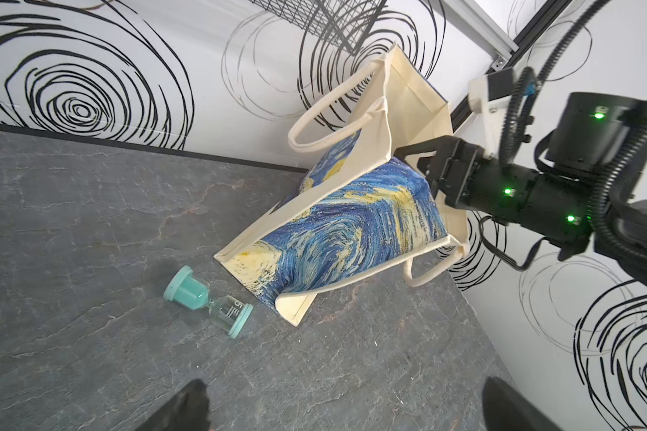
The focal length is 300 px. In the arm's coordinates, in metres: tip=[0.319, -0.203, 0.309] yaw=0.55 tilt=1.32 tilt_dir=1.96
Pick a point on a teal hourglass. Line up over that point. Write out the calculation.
Teal hourglass: pixel (202, 299)
Going straight down, the gripper lands: below the picture
Error right in the picture ≈ -0.034 m
Error up in the picture ≈ 0.171 m
Picture right, in the arm's axes = (cos(yaw), sin(yaw)) = (cos(0.55), sin(0.55)) = (0.853, 0.523)
Picture up, in the arm's axes = (-sin(yaw), cos(yaw)) = (-0.523, 0.853)
Move = error right × picture right + error up × picture up = -0.034 × (0.853, 0.523) + 0.171 × (-0.523, 0.853) = (-0.118, 0.128) m
Goal = tip + move = (0.319, -0.203) + (-0.118, 0.128) = (0.201, -0.075) m
Distance to move = √((-0.118)² + 0.128²) = 0.174 m
Already lined up (within 0.02 m)? 0.174 ≥ 0.02, so no
